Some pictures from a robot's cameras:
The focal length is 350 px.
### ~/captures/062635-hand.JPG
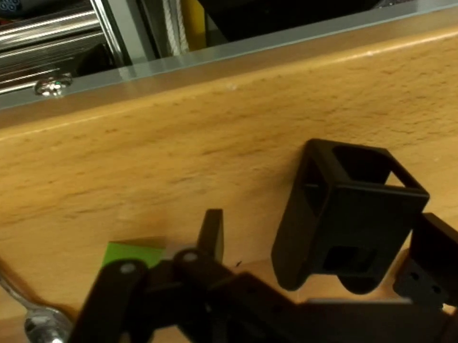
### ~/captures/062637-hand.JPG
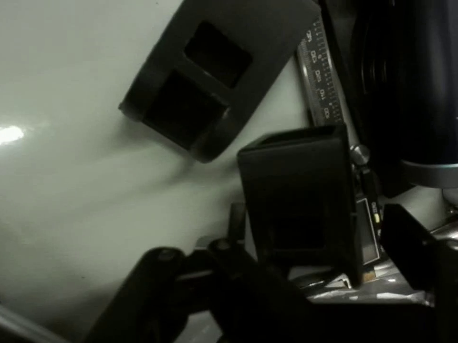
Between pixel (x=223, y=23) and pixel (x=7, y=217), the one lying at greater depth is pixel (x=7, y=217).
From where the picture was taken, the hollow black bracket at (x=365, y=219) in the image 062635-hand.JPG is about 145 mm away.
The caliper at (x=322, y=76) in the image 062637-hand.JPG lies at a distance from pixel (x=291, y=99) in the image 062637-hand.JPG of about 19 mm.
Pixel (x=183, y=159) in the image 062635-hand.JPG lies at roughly 175 mm from the camera.
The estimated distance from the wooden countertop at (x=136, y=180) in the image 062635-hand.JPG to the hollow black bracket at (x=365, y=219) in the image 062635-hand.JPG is 111 mm.
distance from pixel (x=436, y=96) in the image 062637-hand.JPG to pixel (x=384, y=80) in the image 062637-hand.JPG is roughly 31 mm
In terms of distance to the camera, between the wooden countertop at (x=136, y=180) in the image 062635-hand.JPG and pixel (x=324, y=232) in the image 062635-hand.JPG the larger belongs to the wooden countertop at (x=136, y=180) in the image 062635-hand.JPG.
